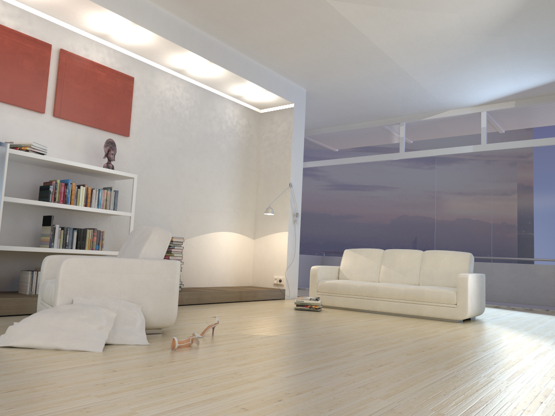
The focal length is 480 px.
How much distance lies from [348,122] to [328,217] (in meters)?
4.65

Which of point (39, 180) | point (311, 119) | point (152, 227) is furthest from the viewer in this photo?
point (311, 119)

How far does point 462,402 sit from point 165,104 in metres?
5.62

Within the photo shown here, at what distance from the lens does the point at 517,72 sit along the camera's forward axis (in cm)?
720

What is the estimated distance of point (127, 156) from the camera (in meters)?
6.21

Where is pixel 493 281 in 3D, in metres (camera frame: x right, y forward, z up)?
(3.73, 8.29, -1.28)

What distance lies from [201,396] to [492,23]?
18.4 ft

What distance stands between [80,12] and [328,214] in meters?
10.0

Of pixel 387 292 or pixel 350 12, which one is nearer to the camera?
pixel 350 12

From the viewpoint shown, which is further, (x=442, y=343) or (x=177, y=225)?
(x=177, y=225)

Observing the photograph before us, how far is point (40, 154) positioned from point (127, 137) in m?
1.38

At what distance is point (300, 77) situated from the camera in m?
7.80

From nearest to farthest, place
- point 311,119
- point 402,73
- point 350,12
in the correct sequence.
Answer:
point 350,12 < point 402,73 < point 311,119

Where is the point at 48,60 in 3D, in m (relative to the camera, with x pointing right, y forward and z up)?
(-2.55, 5.36, 1.65)

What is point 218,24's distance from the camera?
6.16m

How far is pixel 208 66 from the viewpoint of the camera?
6.66m

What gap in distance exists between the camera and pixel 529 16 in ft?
18.4

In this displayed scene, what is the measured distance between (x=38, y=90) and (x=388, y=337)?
4.45 metres

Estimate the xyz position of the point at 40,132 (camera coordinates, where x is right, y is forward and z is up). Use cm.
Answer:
(-261, 531, 84)

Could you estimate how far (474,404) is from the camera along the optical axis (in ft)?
7.30

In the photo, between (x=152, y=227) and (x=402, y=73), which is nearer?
(x=152, y=227)

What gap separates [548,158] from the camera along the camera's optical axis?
8.01 meters

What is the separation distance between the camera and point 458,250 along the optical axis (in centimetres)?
870
